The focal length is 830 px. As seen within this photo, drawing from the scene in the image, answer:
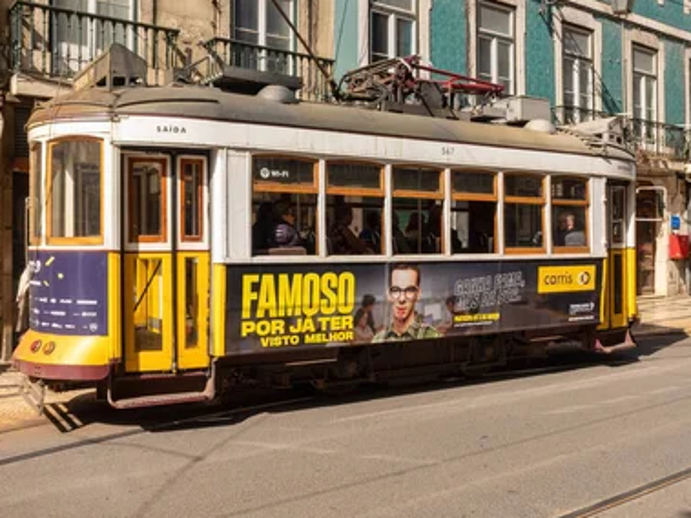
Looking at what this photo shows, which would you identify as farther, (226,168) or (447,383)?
(447,383)

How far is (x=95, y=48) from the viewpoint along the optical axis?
1227 cm

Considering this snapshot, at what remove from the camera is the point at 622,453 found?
6.42m

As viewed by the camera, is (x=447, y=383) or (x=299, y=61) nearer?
(x=447, y=383)

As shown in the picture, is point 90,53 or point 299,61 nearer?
point 90,53

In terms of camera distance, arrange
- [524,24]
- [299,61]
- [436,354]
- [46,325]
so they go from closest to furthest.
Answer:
[46,325]
[436,354]
[299,61]
[524,24]

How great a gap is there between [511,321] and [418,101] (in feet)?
10.3

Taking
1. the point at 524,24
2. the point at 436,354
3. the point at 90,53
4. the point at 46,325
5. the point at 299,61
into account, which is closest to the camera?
the point at 46,325

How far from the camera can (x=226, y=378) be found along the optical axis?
26.5 feet

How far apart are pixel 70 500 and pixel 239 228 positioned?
311cm

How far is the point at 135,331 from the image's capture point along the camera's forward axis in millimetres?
7606

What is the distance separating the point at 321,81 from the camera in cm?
1481

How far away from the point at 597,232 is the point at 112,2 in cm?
797

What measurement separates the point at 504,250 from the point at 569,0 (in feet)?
39.4

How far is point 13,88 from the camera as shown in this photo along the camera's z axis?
11179mm

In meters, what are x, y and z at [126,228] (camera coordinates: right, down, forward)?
(-1.99, -0.28, 7.61)

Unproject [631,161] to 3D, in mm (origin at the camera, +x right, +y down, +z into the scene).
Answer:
(4027, -1372, 11431)

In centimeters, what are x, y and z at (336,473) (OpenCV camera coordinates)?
(-6, 154, 599)

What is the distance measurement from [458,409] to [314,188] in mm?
2646

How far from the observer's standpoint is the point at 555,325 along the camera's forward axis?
34.2 ft

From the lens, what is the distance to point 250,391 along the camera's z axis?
9506 mm

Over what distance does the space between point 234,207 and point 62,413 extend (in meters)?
2.73

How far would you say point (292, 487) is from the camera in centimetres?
567
